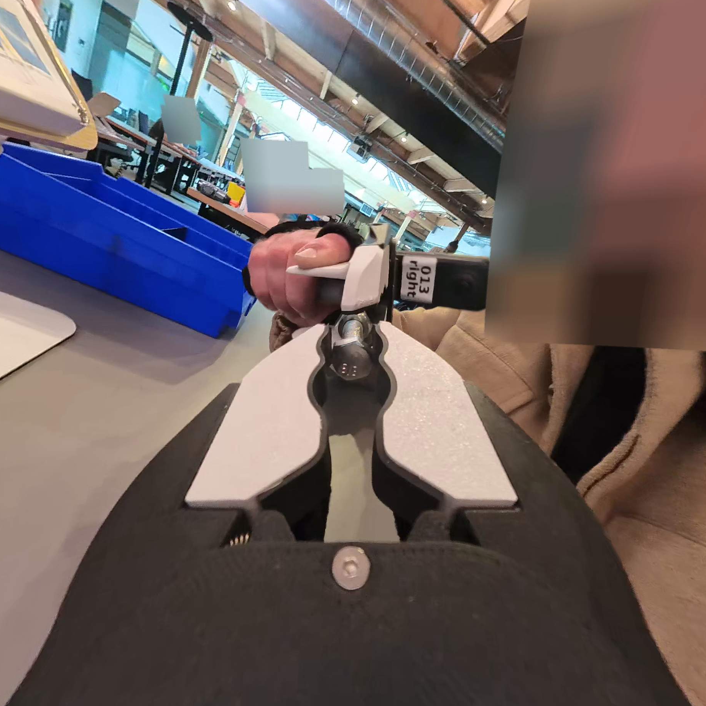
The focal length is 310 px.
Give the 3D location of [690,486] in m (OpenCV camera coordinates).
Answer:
(0.208, 0.082, 0.190)

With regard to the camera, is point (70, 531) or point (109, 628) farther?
point (70, 531)

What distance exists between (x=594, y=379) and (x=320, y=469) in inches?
12.05

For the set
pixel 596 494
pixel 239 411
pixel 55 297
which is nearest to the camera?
pixel 239 411

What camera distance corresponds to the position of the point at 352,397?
0.47 meters

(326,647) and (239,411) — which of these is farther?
(239,411)

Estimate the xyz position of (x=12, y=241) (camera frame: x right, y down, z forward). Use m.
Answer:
(-0.372, -0.121, 0.337)

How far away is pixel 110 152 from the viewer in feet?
9.88

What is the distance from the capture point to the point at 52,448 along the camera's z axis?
194mm

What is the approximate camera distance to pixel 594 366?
0.919 feet

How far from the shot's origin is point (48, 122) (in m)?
0.21

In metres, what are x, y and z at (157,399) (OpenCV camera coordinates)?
(-0.172, 0.040, 0.271)

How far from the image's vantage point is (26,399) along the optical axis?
21.3 cm

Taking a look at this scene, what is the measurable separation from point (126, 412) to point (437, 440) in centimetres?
26.3

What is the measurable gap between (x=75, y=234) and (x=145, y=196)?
0.672 ft

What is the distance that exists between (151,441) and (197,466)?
0.678 feet

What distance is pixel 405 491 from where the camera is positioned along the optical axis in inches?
2.68

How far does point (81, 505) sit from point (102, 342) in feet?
0.58

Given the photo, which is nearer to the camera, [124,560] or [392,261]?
[124,560]

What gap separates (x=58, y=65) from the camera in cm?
25.4

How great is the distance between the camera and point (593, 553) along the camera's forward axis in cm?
5.4

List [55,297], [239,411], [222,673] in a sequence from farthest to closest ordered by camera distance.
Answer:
1. [55,297]
2. [239,411]
3. [222,673]

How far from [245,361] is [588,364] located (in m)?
0.38
